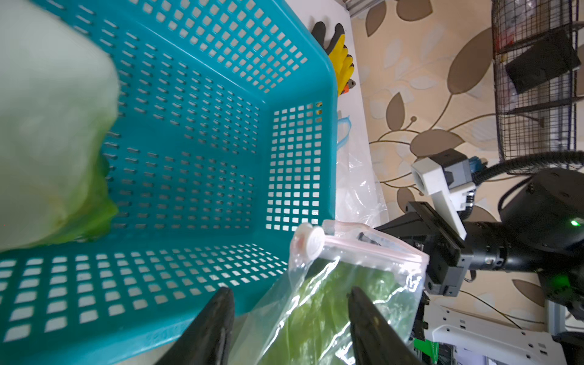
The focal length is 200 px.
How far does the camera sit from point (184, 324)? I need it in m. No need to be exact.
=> Looks like 0.13 m.
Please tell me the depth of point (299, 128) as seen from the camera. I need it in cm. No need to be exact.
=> It's roughly 30 cm from the lens.
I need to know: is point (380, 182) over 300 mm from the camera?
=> Yes.
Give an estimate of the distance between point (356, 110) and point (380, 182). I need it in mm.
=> Around 292 mm.
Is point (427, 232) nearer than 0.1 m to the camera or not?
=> No.
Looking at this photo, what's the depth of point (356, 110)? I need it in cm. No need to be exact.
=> The depth is 59 cm.
